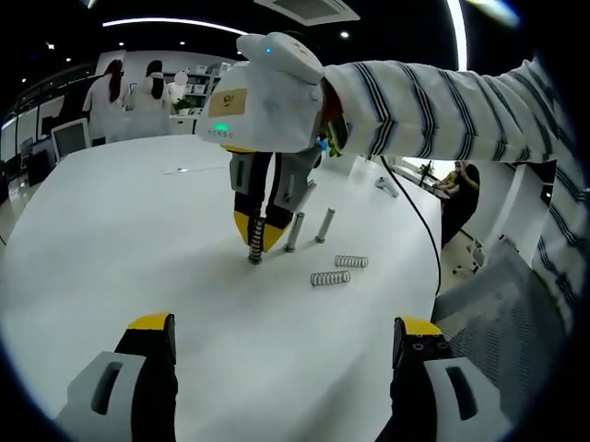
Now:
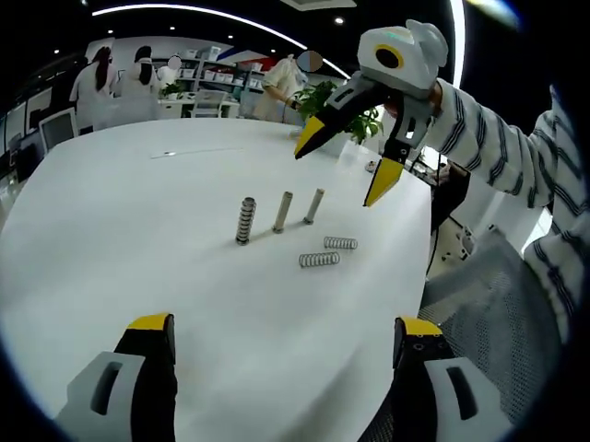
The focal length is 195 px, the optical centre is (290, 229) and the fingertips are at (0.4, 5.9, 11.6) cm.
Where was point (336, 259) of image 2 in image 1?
[347, 277]
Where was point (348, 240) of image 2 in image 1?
[359, 259]
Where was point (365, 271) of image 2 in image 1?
[375, 288]
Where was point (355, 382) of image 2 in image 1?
[358, 388]
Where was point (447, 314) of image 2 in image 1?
[457, 329]
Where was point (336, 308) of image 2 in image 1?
[346, 324]
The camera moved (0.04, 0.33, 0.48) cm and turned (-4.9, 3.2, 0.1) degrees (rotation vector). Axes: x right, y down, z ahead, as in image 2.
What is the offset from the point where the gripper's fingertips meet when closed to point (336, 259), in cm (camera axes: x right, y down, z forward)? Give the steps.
Match in image 1: (347, 277)
Lens distortion: small
With the camera's turn undone = (347, 277) rotated by (4.9, -3.2, -0.1) degrees = (335, 259)
Shift in x = 335 - 336 = -1 px, too small to triangulate
Estimated depth ~ 24.7 cm
Right of the camera ~ 6.0 cm
Down from the camera ~ 3.9 cm
Offset = (right, down, depth) - fingertips = (6.0, 3.9, 24.7) - (0.4, 5.9, 11.6) = (5.6, -2.0, 13.1) cm
Would the fingertips close on that exact spot? no
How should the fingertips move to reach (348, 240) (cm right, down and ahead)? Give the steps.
Match in image 1: (359, 259)
Lens distortion: small
With the camera's turn undone = (359, 259) rotated by (4.9, -3.2, -0.1) degrees = (346, 242)
Shift in x = 346 - 348 = -2 px, too small to triangulate
Estimated depth ~ 28.3 cm
Right of the camera ~ 8.8 cm
Down from the camera ~ 1.7 cm
Offset = (right, down, depth) - fingertips = (8.8, 1.7, 28.3) - (0.4, 5.9, 11.6) = (8.4, -4.2, 16.7) cm
Would the fingertips close on that exact spot? no
